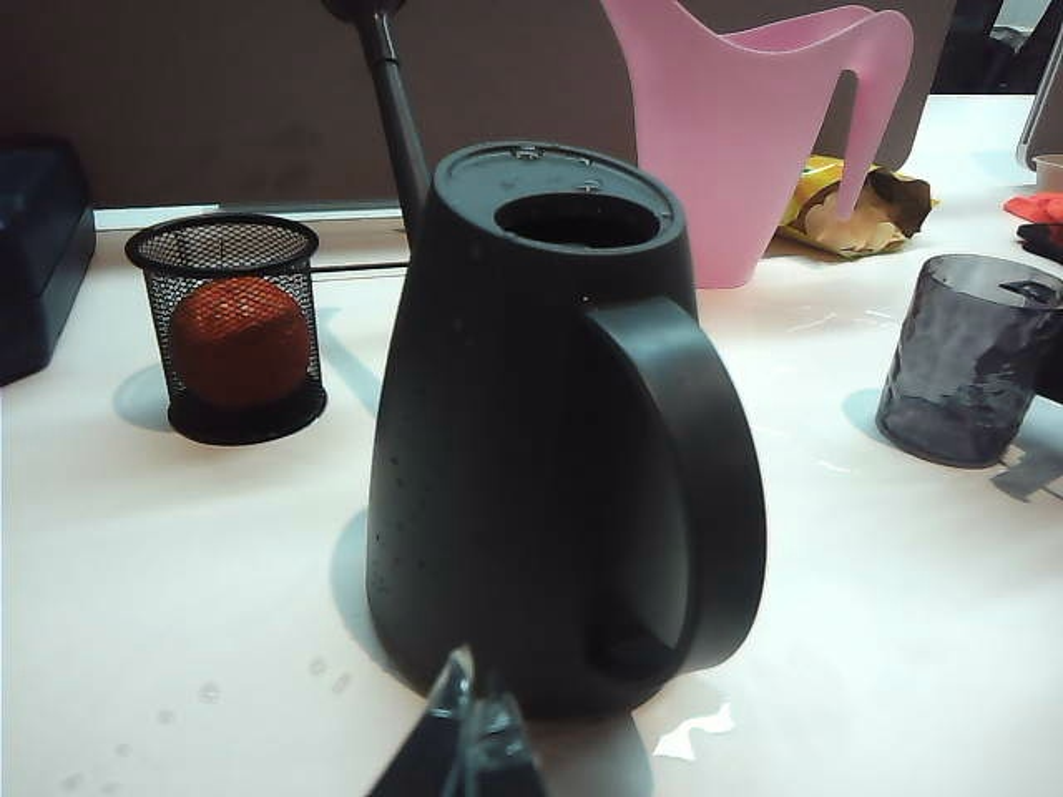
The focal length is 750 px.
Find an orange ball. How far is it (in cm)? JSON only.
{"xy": [238, 331], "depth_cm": 37.7}
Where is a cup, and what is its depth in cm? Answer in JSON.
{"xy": [984, 322], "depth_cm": 38.3}
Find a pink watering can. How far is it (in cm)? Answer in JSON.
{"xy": [728, 107], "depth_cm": 54.3}
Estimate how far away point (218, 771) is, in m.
0.245
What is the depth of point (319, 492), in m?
0.371
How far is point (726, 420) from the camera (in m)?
0.189
